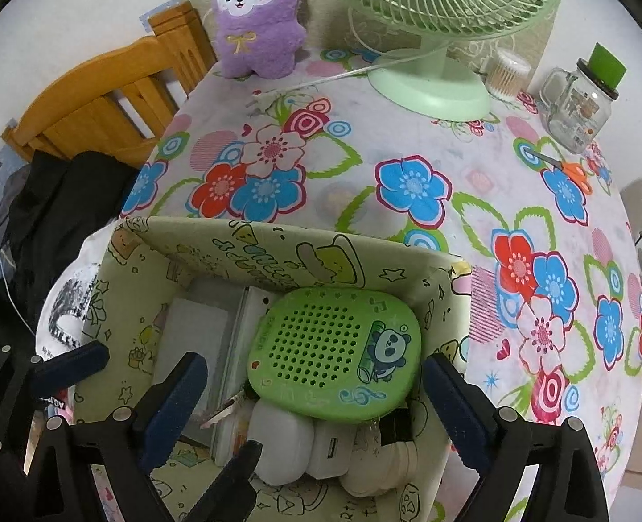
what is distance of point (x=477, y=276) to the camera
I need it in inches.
It's 8.1 in away.
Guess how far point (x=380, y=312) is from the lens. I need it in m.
That's 0.137 m.
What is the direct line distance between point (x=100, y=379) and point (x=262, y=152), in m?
About 0.254 m apart.
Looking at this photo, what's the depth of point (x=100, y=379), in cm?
Roughly 11.5 cm from the viewpoint.
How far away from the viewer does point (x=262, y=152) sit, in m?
About 0.272 m from the camera.
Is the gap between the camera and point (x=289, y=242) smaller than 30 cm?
yes
